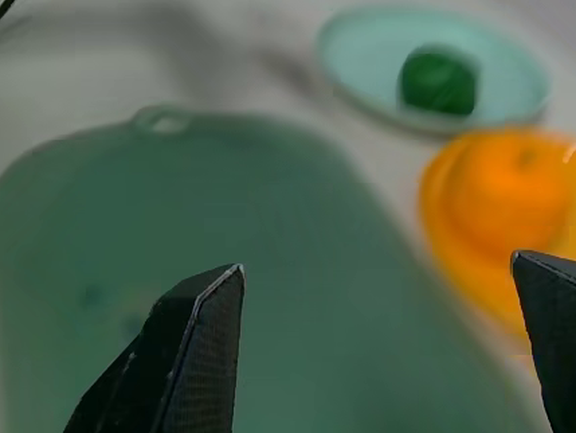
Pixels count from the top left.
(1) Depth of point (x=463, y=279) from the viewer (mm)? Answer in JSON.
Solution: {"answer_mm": 286}
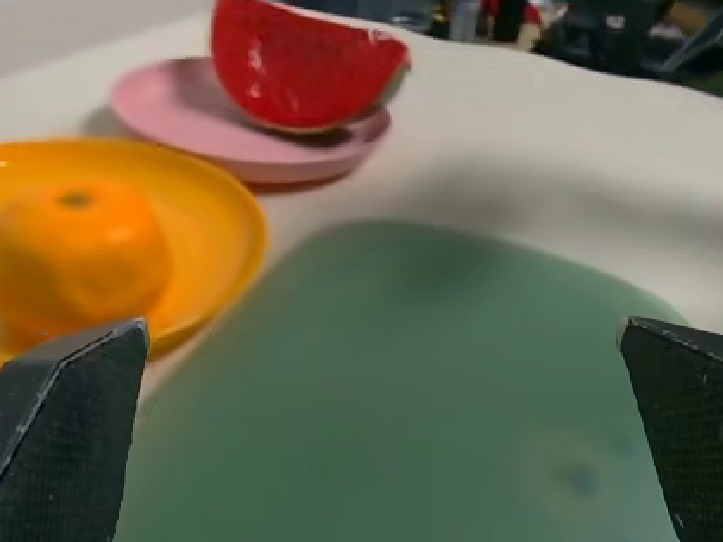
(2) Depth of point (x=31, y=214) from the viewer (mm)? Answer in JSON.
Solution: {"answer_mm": 248}
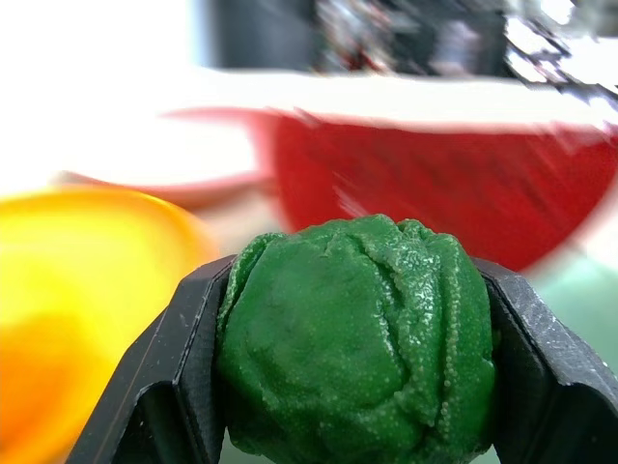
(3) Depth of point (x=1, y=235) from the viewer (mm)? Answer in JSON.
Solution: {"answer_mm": 219}
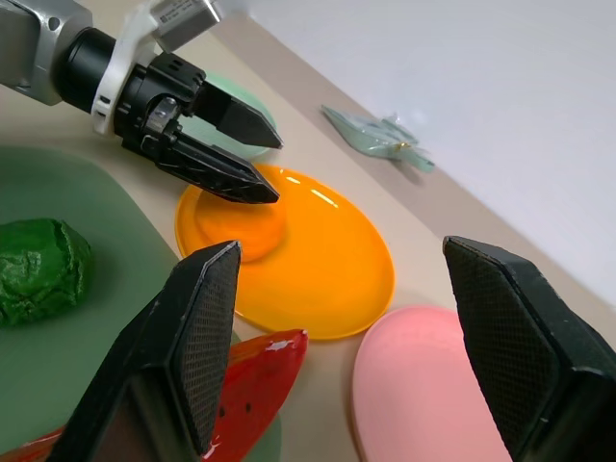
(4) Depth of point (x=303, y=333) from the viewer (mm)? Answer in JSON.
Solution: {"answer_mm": 205}
